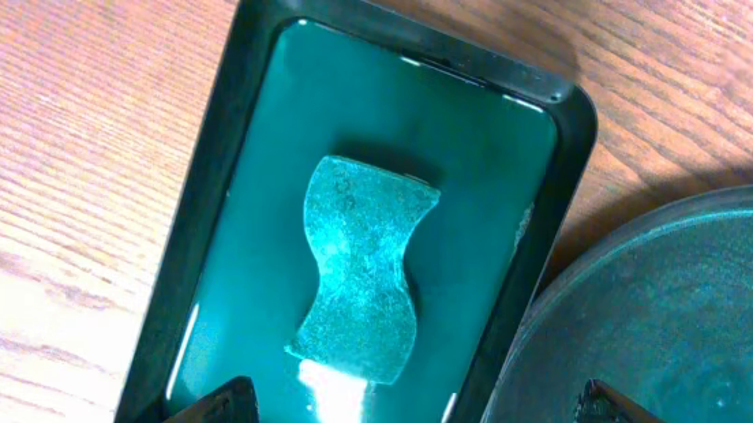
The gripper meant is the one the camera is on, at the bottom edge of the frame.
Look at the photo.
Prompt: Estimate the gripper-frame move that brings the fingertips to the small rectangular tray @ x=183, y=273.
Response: left 12.9 centimeters, down 4.8 centimeters, forward 14.1 centimeters

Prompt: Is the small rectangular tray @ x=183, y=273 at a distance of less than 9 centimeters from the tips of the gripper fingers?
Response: no

